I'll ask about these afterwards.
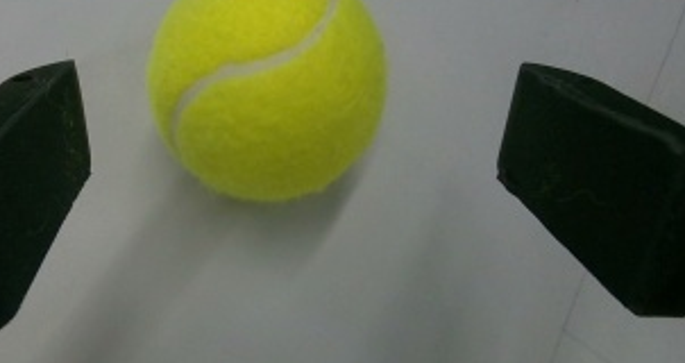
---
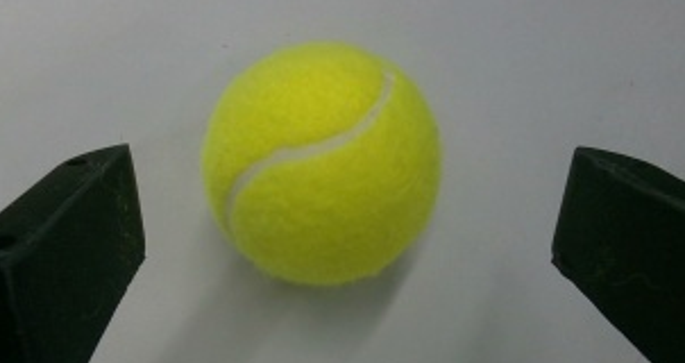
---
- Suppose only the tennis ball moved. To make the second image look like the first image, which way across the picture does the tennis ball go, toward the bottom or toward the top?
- toward the top
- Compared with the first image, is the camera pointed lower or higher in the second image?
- higher
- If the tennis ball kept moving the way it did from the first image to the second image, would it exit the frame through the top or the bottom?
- the bottom
